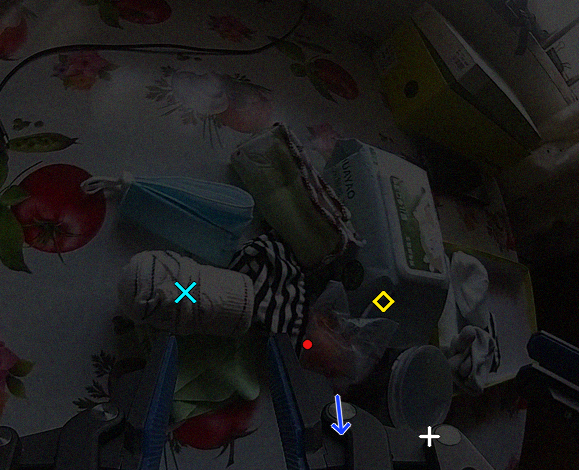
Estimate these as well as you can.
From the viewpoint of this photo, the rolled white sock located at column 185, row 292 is 187 millimetres away.
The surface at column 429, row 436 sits 72 millimetres from the camera.
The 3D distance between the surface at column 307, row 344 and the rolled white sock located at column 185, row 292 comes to 99 millimetres.
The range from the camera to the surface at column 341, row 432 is 74 millimetres.
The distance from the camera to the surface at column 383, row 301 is 257 millimetres.
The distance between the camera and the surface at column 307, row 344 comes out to 242 millimetres.
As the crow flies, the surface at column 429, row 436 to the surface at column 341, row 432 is 23 millimetres.
